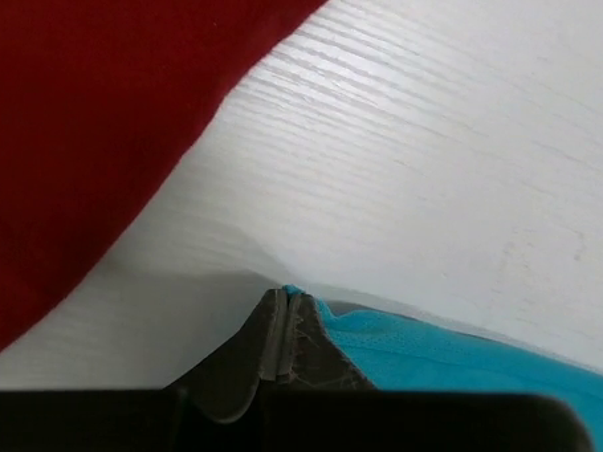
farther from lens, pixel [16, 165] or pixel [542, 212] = pixel [542, 212]
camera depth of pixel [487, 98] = 0.18 meters
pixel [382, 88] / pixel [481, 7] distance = 0.04 meters
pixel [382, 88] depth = 0.17 meters
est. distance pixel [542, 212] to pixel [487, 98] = 0.05 meters
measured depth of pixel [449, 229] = 0.19 meters
